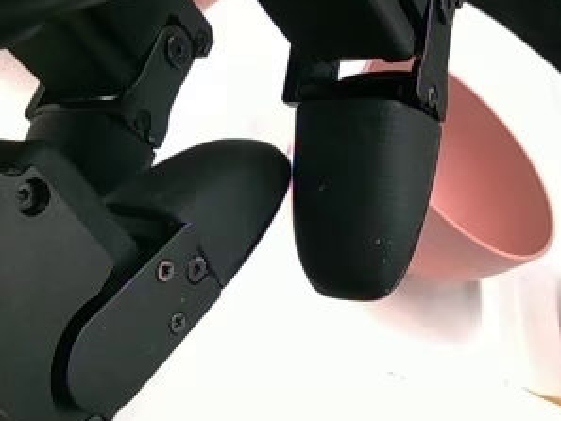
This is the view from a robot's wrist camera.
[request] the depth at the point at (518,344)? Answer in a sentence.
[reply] The camera is separated from the point at (518,344) by 37.6 centimetres.
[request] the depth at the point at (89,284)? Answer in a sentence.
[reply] The camera is separated from the point at (89,284) by 10.2 centimetres.
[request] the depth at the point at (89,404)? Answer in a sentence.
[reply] The camera is separated from the point at (89,404) by 10.5 centimetres.
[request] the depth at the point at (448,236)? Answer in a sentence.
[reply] The camera is separated from the point at (448,236) by 29.5 centimetres.
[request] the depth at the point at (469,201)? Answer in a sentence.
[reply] The camera is separated from the point at (469,201) by 37.4 centimetres.
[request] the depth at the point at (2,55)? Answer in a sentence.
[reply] The camera is separated from the point at (2,55) by 27.7 centimetres.
